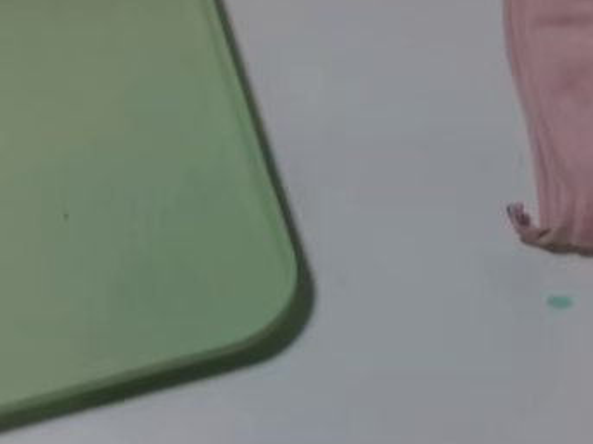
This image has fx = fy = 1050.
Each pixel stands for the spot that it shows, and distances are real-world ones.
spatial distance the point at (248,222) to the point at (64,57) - 13.1cm
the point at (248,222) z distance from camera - 43.8cm
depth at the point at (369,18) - 49.9cm
